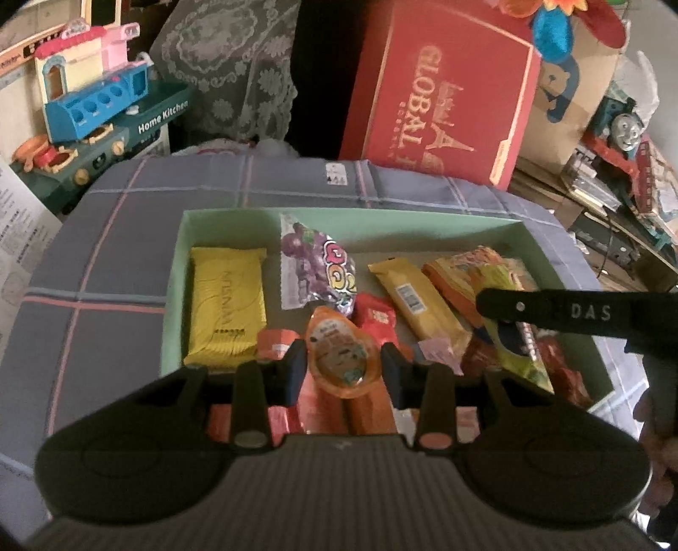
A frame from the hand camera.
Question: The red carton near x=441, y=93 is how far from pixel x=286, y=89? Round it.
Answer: Around 41 cm.

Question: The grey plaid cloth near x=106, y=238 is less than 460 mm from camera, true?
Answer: Yes.

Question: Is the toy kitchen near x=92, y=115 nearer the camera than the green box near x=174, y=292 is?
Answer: No.

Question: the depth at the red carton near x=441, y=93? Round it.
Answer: 47 cm.

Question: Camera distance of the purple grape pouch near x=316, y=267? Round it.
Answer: I'd estimate 24 cm.

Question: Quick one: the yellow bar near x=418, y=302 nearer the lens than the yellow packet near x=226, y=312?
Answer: No.

